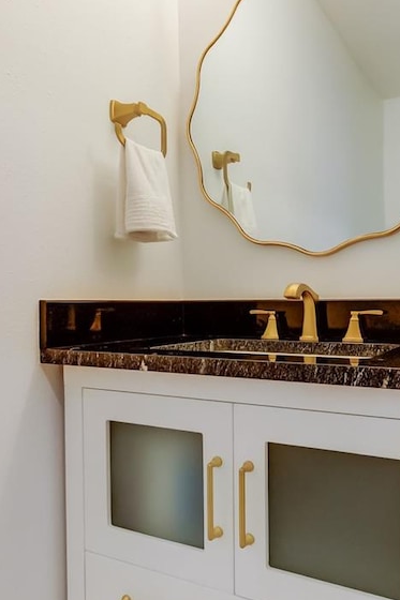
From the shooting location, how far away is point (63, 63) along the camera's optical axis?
1.32 metres

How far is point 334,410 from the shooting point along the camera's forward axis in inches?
33.4

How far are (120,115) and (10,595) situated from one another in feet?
3.83

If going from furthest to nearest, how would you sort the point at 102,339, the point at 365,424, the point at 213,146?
1. the point at 213,146
2. the point at 102,339
3. the point at 365,424

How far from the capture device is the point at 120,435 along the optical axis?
112 cm

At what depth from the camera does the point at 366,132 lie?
144 centimetres

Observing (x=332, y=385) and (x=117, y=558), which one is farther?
(x=117, y=558)

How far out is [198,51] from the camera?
1750mm

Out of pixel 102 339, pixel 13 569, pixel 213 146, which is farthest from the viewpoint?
pixel 213 146

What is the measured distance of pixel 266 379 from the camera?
90cm

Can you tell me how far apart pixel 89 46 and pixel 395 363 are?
3.53 feet

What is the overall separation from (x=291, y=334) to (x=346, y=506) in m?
0.68

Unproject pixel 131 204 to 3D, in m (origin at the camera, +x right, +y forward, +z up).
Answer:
(-0.17, 1.37, 0.23)

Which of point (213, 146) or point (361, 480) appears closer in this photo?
point (361, 480)

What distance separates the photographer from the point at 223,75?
170 centimetres

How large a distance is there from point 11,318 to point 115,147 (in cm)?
58

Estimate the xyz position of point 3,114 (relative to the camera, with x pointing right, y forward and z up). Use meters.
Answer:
(-0.39, 1.15, 0.36)

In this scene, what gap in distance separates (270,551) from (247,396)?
0.92ft

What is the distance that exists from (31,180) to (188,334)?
0.69m

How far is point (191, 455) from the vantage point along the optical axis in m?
1.03

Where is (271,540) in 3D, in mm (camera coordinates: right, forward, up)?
(128, 908, -431)

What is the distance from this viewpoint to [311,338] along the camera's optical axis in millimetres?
1387
